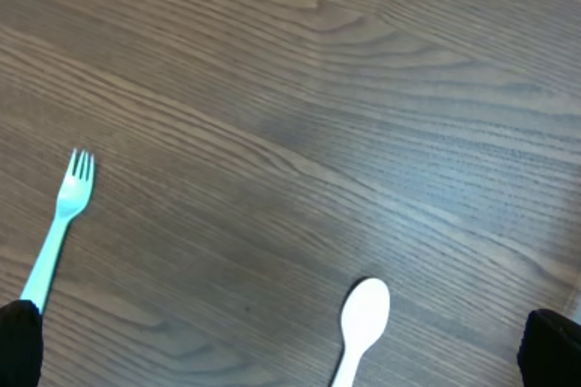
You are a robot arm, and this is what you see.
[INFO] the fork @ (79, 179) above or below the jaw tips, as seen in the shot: above
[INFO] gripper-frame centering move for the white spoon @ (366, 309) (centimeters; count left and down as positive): (-6, 19)
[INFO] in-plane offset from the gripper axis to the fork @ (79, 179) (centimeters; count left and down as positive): (17, 12)
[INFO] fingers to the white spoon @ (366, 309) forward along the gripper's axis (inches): 8
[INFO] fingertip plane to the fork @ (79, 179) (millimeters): 269
